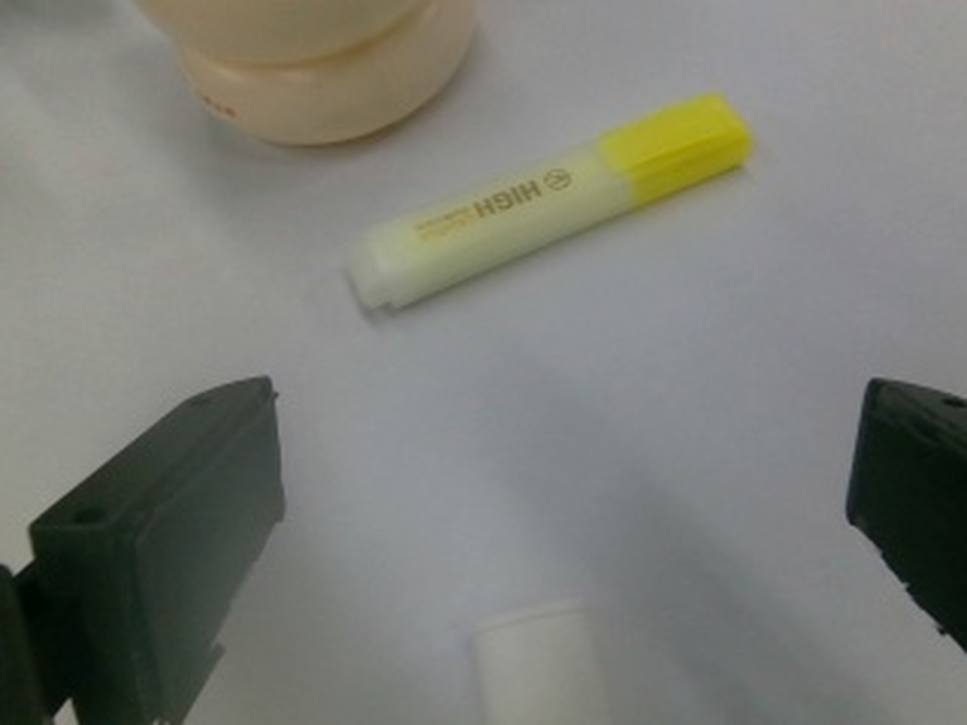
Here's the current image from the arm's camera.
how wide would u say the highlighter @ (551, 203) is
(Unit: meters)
about 0.021 meters
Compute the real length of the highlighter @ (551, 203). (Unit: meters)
about 0.120 meters
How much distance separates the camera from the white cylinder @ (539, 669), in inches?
about 5.5 inches
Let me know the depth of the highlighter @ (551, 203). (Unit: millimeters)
about 183 millimeters
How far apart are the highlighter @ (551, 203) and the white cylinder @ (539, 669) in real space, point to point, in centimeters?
about 11.8 centimeters
